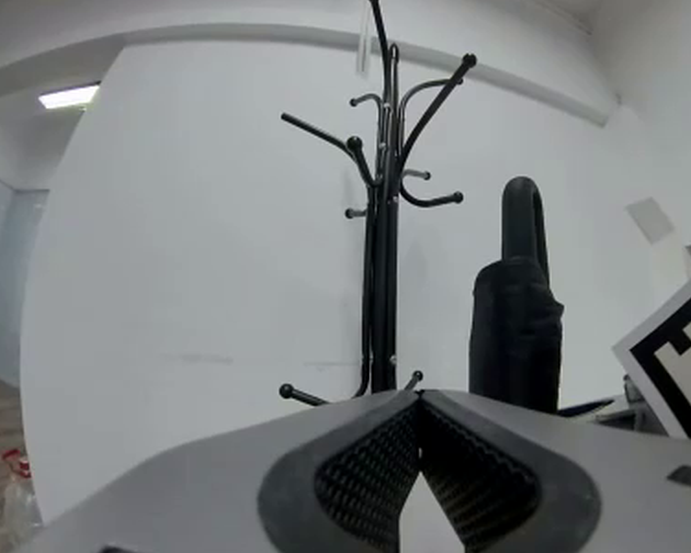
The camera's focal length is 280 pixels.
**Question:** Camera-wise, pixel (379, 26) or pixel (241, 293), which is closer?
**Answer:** pixel (379, 26)

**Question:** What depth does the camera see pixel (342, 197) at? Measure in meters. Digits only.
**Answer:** 0.79

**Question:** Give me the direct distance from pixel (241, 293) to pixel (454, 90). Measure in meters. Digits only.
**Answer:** 1.06

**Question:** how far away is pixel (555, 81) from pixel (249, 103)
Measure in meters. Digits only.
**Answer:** 1.40

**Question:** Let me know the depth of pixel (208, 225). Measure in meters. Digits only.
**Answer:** 0.76

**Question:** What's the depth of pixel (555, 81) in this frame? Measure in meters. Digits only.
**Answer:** 0.90

